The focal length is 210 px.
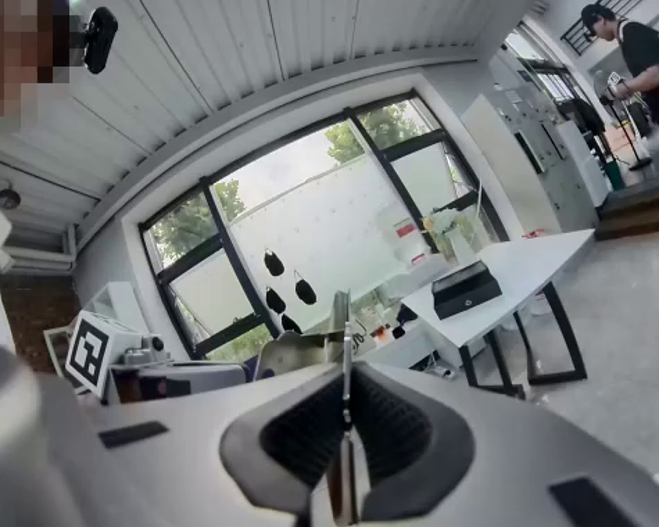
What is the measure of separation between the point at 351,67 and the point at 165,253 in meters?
2.77

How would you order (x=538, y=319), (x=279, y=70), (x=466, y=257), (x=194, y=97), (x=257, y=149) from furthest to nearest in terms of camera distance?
(x=257, y=149) → (x=279, y=70) → (x=194, y=97) → (x=538, y=319) → (x=466, y=257)

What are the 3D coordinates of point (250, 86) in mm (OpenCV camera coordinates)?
(-767, -1617, 1536)

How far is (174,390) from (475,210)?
2749mm

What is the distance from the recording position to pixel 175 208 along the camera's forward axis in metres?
2.01

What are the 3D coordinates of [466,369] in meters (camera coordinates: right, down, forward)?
(0.777, 0.623, 0.985)

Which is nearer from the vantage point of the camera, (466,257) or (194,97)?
(466,257)

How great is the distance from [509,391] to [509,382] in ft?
0.21

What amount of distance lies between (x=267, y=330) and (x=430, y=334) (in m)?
1.47

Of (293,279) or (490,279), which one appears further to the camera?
(293,279)

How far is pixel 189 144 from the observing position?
160.1cm

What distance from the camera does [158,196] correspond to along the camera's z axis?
1811 mm

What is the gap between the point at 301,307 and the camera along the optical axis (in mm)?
1961

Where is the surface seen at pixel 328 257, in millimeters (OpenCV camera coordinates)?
(-14, -59, 1982)

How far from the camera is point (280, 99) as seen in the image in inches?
64.42

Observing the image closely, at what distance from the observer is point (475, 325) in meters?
0.52

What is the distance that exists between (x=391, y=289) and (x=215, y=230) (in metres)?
1.86

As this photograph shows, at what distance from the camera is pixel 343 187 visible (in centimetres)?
201.2

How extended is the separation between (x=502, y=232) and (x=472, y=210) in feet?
1.44

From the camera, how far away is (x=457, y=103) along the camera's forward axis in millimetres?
1715

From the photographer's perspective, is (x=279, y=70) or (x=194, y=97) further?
(x=279, y=70)

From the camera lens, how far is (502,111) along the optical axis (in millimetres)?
1247

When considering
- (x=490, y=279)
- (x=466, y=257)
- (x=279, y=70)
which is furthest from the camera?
(x=279, y=70)
